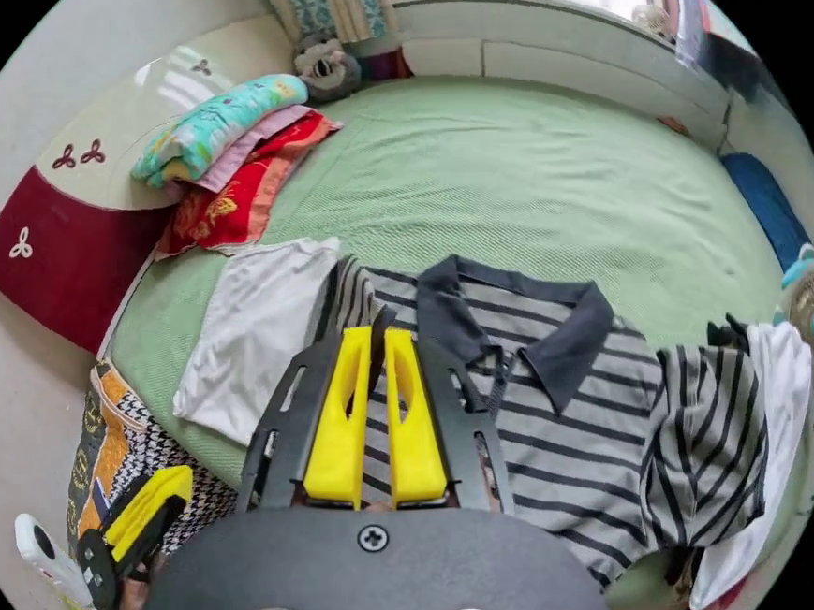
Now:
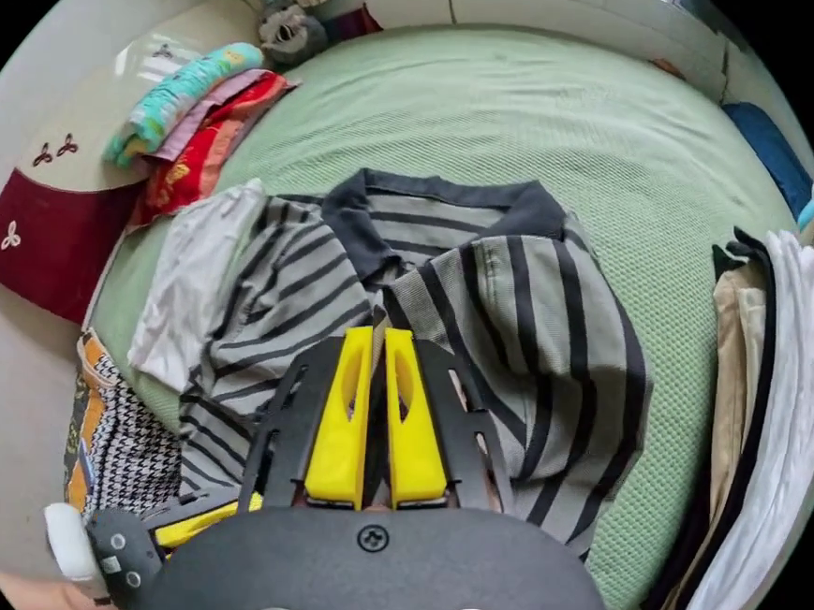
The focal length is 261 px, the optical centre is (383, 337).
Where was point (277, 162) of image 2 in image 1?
[345, 219]
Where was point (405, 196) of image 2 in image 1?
[493, 287]
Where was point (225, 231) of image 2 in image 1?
[304, 290]
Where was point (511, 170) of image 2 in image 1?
[571, 268]
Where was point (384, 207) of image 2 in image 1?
[476, 295]
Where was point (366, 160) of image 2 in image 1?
[448, 240]
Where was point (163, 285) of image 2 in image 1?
[221, 333]
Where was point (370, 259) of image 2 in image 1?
[471, 345]
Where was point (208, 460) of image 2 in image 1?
hidden
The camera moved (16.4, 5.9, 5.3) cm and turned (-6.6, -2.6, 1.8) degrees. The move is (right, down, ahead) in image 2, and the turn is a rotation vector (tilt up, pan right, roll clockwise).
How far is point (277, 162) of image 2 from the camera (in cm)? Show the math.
Same point in image 1: (345, 219)
Lens distortion: too large to triangulate
Depth ≈ 48.1 cm
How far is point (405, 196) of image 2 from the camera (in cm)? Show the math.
Same point in image 1: (493, 287)
Lens distortion: too large to triangulate
Depth ≈ 32.3 cm
